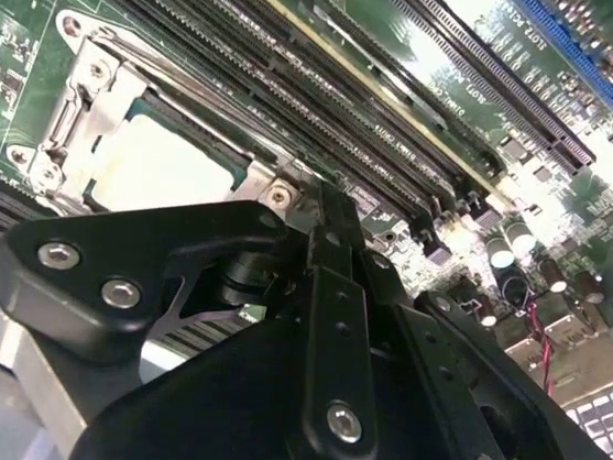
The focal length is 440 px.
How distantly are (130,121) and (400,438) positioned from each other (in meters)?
0.12

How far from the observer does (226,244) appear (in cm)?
10.0

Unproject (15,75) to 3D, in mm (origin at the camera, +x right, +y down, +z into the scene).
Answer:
(-96, -51, 141)

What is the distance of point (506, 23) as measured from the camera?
0.404 feet

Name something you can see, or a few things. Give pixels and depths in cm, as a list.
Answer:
- cpu (163, 168): 14.9 cm

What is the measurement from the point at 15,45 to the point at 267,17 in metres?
0.08

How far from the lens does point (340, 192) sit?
0.16 m

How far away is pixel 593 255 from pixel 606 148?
0.05 metres

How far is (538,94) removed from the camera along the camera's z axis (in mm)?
134

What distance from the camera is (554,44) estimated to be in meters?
0.12

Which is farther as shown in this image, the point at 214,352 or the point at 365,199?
the point at 365,199

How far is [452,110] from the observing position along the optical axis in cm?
13.8

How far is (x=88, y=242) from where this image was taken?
7.6cm

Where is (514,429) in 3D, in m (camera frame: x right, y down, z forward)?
(0.044, 0.042, 0.091)

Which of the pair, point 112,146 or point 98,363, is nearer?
point 98,363

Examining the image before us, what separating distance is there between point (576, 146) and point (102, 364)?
0.14m

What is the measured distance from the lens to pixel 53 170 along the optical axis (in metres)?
0.15

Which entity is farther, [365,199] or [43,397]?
[365,199]
